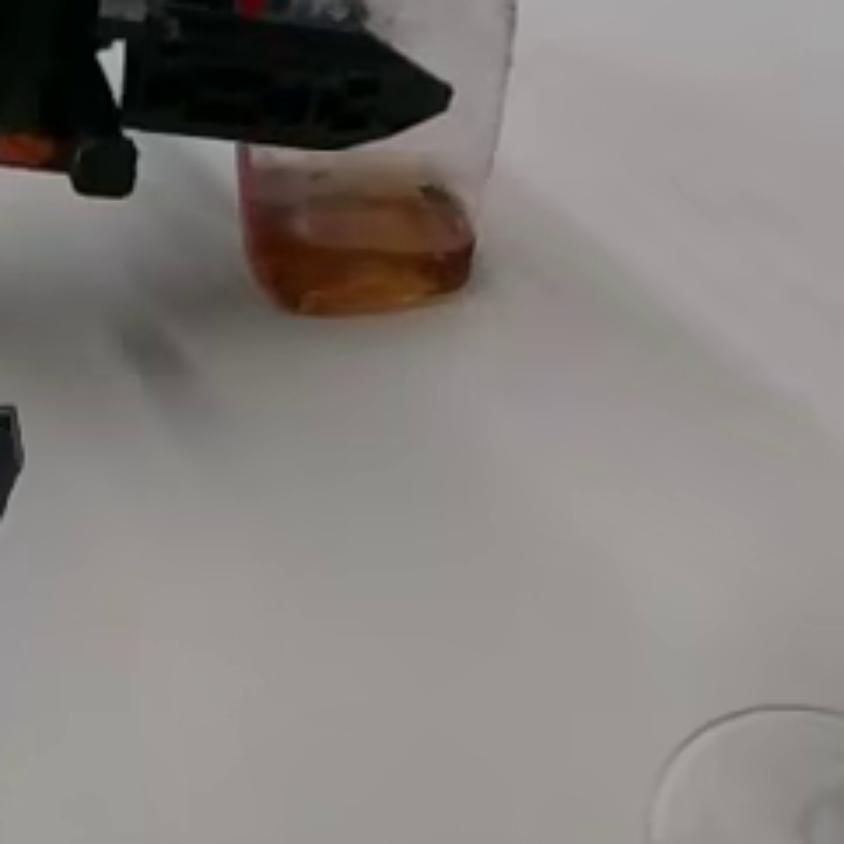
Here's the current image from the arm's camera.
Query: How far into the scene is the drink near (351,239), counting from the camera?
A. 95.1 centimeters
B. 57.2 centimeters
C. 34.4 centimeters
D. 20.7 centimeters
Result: C
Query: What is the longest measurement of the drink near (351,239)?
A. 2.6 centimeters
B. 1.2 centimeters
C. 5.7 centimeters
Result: C
